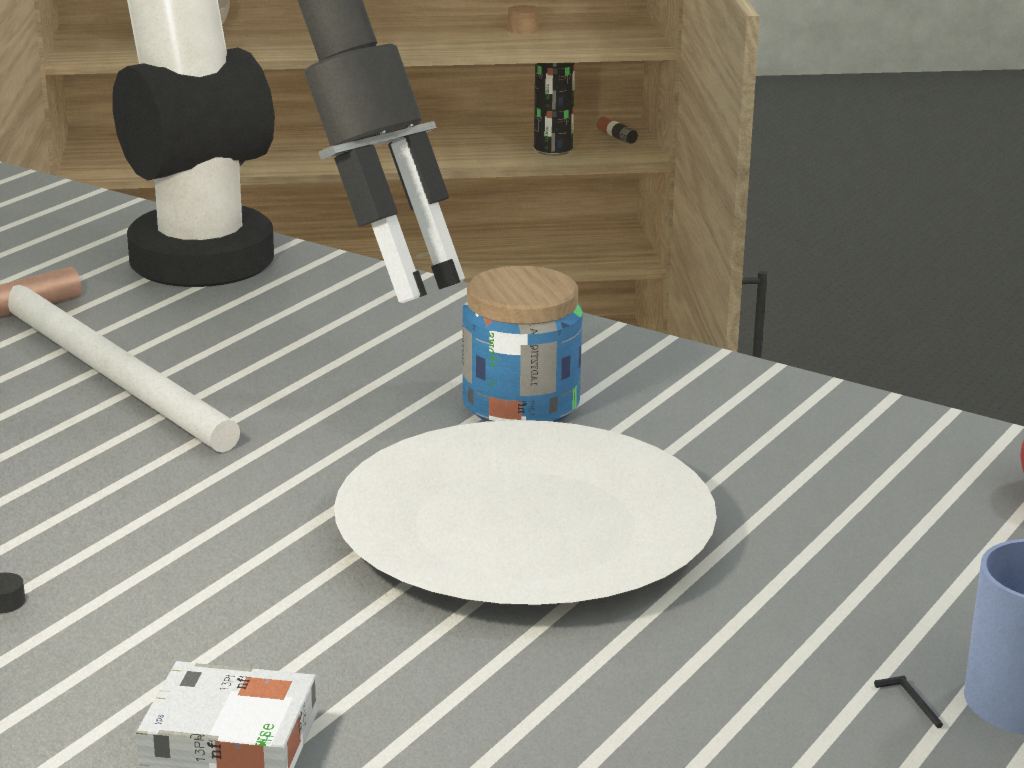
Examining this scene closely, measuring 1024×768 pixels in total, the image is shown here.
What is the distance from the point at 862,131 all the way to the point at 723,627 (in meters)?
3.223

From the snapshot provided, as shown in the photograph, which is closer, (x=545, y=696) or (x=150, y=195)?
(x=545, y=696)

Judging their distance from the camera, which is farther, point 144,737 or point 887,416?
point 887,416

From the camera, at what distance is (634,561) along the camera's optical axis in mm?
1251

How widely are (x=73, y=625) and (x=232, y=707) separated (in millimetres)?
171

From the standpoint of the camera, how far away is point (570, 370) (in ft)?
4.726

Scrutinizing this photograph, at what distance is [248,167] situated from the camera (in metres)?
2.566

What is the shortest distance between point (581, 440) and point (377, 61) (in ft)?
1.015

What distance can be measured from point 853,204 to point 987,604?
9.283ft

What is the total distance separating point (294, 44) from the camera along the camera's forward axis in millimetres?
2545

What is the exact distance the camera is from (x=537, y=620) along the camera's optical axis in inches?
47.40

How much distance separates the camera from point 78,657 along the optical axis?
1161 mm

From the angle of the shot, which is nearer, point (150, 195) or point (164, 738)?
point (164, 738)

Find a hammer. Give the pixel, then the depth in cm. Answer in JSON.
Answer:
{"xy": [110, 356], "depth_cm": 149.7}

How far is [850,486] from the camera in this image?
4.489ft

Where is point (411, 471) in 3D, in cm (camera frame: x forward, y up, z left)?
(135.6, -6.1, 7.0)

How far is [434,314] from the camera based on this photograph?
163.9cm

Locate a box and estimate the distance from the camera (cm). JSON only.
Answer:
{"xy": [227, 718], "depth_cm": 106.1}

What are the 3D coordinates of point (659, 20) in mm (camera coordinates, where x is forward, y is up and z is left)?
(2633, 491, -199)
